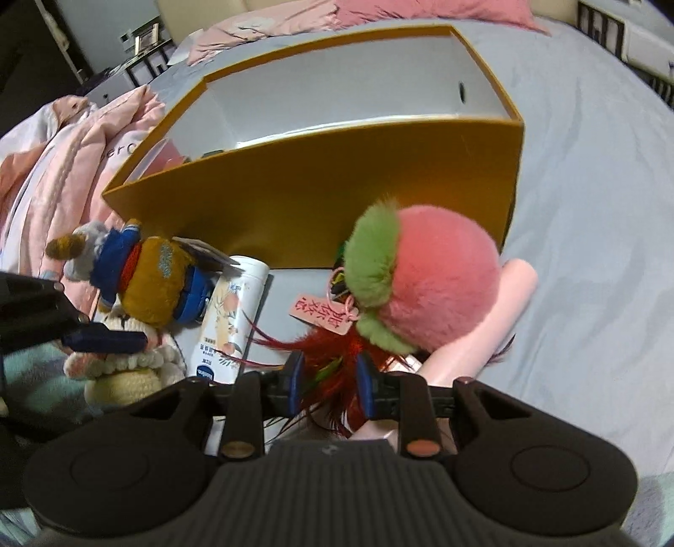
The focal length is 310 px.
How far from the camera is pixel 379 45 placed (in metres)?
0.257

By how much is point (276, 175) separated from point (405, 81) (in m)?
0.230

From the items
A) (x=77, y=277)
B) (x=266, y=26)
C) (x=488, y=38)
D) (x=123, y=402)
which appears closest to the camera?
(x=123, y=402)

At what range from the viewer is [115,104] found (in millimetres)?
371

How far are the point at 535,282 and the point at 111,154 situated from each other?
21.60 inches

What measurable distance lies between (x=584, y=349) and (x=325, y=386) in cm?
17.8

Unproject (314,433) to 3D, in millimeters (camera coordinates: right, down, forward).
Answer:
(-11, 95, 187)

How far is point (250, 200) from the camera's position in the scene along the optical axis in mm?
193

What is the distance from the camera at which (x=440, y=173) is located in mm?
150

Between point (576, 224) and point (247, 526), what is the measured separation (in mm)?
302

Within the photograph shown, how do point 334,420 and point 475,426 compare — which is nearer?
point 475,426

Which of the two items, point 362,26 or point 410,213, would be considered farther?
point 362,26

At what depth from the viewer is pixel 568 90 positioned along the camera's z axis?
33.7cm

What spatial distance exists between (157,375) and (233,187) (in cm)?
14.4

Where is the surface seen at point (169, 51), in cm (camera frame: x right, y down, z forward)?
(-86.6, -125.2, 116.8)

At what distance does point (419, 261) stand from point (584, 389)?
0.146 m

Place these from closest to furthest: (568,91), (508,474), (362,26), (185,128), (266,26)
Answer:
(508,474)
(185,128)
(568,91)
(362,26)
(266,26)

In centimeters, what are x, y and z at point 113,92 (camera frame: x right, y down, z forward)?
(-112.8, -99.6, 110.7)

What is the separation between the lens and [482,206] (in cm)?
16.2

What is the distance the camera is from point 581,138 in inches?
10.63

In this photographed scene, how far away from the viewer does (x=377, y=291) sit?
15.9cm

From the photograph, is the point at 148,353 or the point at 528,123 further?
the point at 528,123

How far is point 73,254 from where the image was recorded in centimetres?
16.1
